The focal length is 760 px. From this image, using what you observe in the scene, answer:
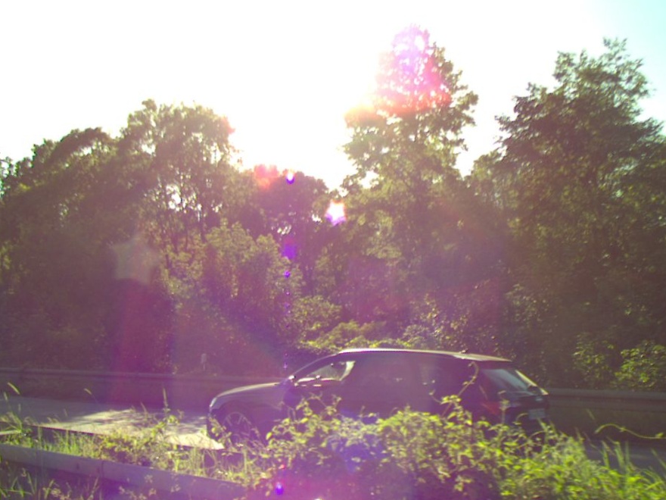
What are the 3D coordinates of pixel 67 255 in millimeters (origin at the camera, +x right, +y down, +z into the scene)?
(-9043, 168, 25172)

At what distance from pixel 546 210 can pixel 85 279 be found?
16.9 meters

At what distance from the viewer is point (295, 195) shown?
263 ft

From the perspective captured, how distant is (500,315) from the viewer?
19894 mm

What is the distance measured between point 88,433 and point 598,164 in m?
21.8

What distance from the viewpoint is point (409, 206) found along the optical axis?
4362cm

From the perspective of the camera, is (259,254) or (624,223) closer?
(259,254)

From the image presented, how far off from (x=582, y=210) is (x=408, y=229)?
11691mm

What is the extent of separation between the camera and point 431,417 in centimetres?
405

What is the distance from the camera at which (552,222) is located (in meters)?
29.4

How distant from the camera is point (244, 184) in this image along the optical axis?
250 feet

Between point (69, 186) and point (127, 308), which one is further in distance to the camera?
point (69, 186)

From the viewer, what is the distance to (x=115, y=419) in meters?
16.1

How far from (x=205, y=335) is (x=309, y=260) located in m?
39.0

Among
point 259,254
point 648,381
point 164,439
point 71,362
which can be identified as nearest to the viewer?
point 648,381

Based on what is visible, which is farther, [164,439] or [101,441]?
[164,439]

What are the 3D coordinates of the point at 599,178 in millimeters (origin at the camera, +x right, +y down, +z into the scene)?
(9602, -2440, 28619)

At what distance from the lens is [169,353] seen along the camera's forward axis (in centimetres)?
2439

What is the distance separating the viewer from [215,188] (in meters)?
55.1

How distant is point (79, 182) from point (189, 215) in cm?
896

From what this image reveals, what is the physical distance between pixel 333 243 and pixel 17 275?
2625 cm

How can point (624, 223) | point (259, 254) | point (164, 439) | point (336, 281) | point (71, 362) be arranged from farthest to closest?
point (336, 281) → point (624, 223) → point (71, 362) → point (259, 254) → point (164, 439)

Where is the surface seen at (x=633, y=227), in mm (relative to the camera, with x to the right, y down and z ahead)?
(10749, -714, 28305)
